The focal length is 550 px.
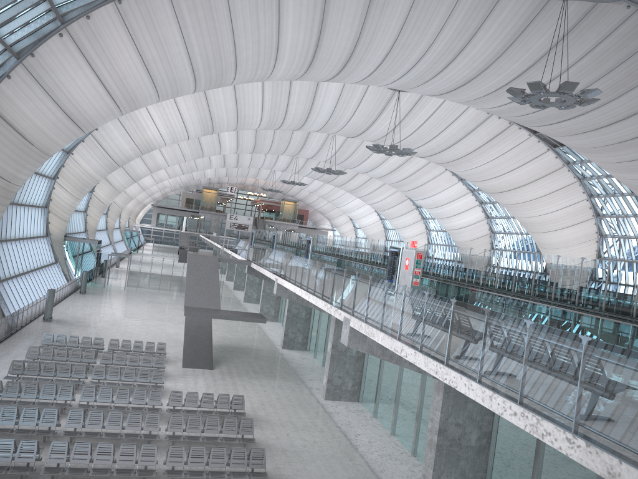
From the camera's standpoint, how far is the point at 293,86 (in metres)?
42.6

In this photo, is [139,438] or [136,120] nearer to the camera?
[139,438]

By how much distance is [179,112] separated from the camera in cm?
4254

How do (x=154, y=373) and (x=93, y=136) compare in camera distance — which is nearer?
(x=154, y=373)

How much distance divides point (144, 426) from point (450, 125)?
125 ft

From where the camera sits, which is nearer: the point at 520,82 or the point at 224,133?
the point at 520,82

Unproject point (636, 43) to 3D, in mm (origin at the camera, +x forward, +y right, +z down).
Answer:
(27798, 15971, -9827)

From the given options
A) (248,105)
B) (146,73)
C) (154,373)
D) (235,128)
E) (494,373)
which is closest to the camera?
(494,373)

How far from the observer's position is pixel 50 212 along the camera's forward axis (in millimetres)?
42860

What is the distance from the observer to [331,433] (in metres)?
19.6

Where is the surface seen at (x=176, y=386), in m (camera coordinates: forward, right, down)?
(22.64, -5.86, 6.01)

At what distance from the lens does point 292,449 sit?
17521mm

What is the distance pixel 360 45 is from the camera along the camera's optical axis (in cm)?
2816

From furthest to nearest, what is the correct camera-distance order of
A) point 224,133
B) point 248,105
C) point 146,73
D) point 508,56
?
point 224,133
point 248,105
point 508,56
point 146,73

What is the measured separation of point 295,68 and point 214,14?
22.3 feet

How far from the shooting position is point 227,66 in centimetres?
2800

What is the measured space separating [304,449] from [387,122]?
34.9 meters

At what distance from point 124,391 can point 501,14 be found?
23490 millimetres

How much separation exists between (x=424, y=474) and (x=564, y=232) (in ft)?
149

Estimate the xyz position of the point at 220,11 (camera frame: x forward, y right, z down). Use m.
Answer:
(24.22, -4.30, -9.98)

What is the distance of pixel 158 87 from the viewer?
2774 centimetres

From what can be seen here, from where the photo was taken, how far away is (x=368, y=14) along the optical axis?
26.1 metres

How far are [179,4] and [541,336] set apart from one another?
21.7 meters
